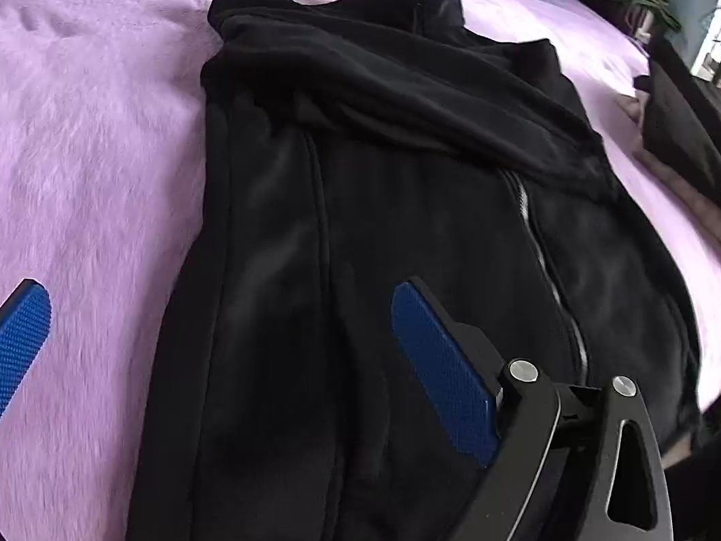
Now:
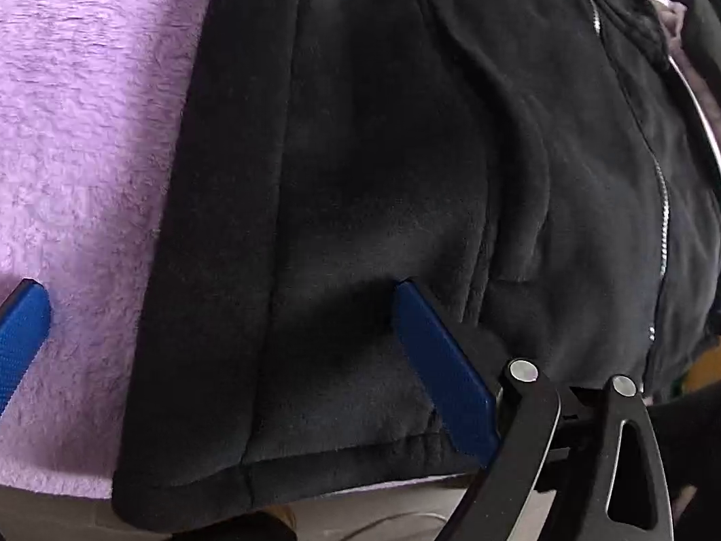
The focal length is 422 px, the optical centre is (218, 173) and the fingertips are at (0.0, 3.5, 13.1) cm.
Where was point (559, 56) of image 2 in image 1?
[465, 272]
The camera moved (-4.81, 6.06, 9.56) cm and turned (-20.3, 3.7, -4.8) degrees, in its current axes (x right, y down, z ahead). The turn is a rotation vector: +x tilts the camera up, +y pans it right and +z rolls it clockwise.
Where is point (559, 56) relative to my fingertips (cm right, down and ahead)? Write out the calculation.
In image 1: (465, 272)
Lens distortion: too large to triangulate
Estimated depth ≈ 18.4 cm
Right of the camera ≈ 20.6 cm
Down from the camera ≈ -7.1 cm
From the fingertips = (right, down, depth) - fingertips = (20.6, -7.1, 18.4) - (0.0, 3.5, 13.1) = (20.6, -10.6, 5.3) cm
Would closing now pinch that exact spot? no
